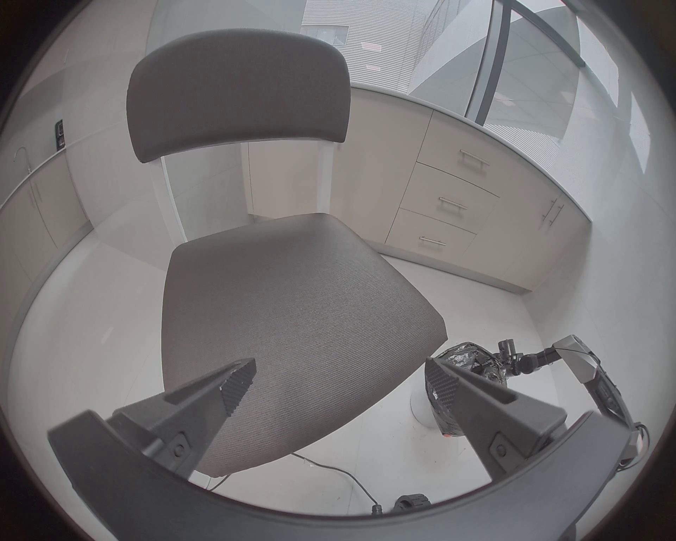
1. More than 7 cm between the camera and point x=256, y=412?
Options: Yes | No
Yes
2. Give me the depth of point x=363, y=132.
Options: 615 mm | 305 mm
615 mm
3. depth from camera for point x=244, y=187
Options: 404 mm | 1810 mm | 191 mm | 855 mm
855 mm
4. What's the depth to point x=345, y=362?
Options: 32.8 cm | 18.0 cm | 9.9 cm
18.0 cm
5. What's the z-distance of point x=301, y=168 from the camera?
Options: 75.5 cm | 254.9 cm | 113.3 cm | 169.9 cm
75.5 cm
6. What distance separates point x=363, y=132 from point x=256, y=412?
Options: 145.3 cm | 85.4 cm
85.4 cm
